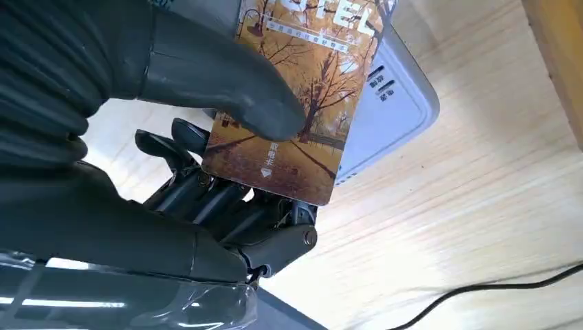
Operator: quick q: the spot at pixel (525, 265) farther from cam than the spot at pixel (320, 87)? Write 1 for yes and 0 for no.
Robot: 1
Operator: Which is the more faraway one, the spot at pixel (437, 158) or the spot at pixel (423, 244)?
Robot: The spot at pixel (423, 244)
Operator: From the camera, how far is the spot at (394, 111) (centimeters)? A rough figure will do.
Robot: Approx. 13 cm
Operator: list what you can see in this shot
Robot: A black robot hand, a printed card, a pale box with rounded corners, a black cable and a light wood-grain surface.
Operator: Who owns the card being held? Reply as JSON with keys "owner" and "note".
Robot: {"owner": null, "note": "can't tell from the photo"}
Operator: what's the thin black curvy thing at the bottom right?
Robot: a black cable
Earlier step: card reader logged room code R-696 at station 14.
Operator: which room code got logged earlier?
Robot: The logged room code was R-696.
